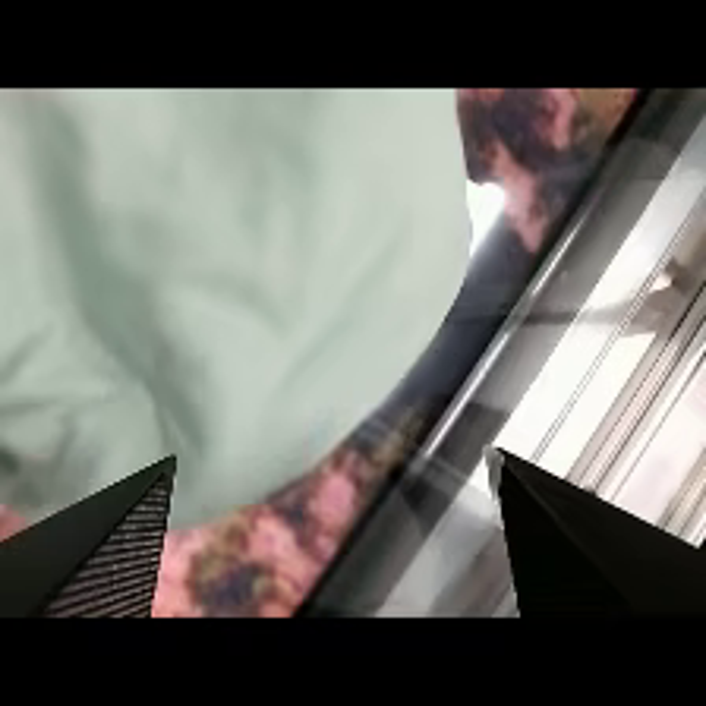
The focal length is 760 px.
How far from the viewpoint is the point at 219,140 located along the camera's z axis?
24.9 cm

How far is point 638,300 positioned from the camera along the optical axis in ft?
1.416

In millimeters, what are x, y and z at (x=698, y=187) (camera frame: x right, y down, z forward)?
(209, -100, 428)

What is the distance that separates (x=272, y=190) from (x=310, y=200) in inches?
0.65

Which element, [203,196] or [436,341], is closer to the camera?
[203,196]

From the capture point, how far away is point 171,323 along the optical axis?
0.860 feet

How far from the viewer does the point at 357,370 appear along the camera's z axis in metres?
0.321

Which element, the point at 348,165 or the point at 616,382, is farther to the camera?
the point at 616,382

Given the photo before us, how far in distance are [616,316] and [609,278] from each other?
27mm

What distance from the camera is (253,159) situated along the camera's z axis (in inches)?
10.19

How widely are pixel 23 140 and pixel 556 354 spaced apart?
0.948 ft

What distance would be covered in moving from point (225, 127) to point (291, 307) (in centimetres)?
7.2

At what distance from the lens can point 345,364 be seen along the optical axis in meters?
0.315

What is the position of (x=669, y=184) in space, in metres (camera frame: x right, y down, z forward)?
(0.186, -0.098, 0.413)

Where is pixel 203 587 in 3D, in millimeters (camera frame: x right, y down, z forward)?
(-57, 100, 339)

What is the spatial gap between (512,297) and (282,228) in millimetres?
163

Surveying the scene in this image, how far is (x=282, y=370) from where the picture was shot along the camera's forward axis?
0.975 feet

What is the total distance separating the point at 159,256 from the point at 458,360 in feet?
0.609

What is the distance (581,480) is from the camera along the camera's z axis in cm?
46.0

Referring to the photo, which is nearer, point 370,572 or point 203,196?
point 203,196

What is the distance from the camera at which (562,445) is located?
446 millimetres
